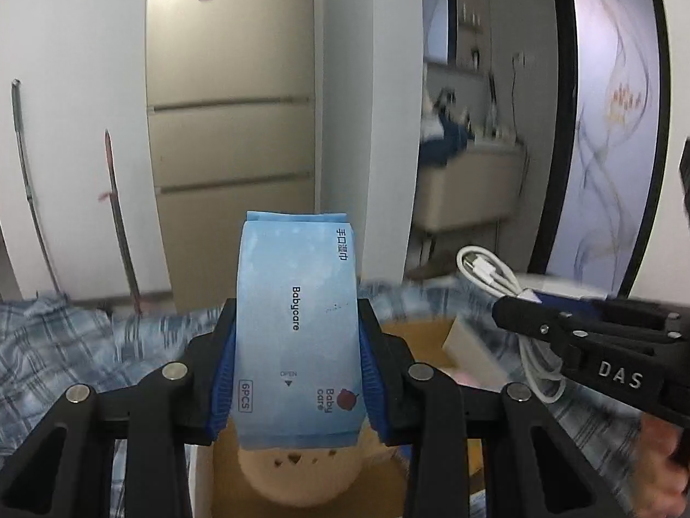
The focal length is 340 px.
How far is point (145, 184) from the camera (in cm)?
138.8
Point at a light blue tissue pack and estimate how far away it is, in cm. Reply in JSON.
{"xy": [296, 353], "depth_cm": 9.8}
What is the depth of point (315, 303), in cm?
10.6
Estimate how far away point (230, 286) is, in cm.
114.3
